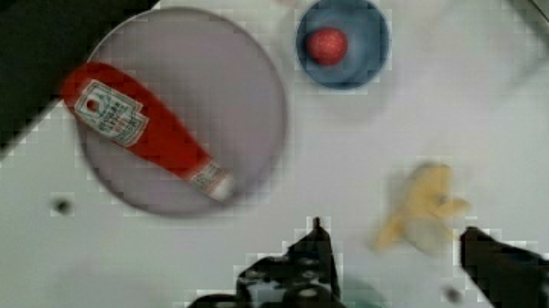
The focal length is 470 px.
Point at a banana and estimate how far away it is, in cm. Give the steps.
Location: (423, 209)
Opposite edges: (405, 203), (450, 230)
Apparent size = sqrt((450 - 405)^2 + (230 - 203)^2) = 52 px
Actual size: about 6.7 cm
Distance = focal length * actual size / apparent size = 470 * 6.7 / 52 = 60.6 cm
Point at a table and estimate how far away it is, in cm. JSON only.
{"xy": [511, 122], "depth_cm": 59.4}
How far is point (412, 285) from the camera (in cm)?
59.1
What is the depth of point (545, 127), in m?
0.595
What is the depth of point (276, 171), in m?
0.591
